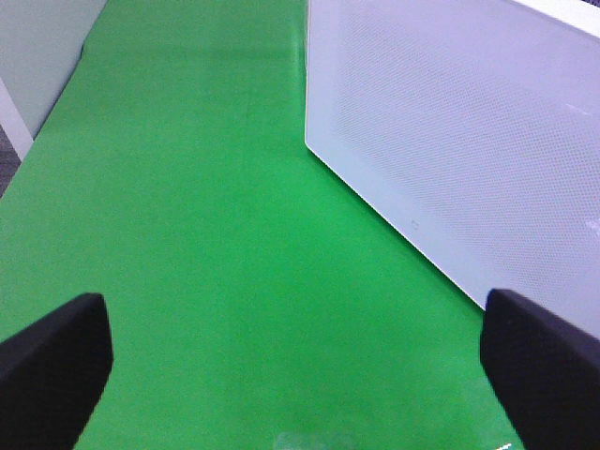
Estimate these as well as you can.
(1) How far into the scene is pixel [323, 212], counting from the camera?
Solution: 0.465 metres
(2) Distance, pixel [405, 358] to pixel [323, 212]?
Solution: 0.163 metres
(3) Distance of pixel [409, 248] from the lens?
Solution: 0.431 metres
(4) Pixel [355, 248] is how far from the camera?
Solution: 0.433 metres
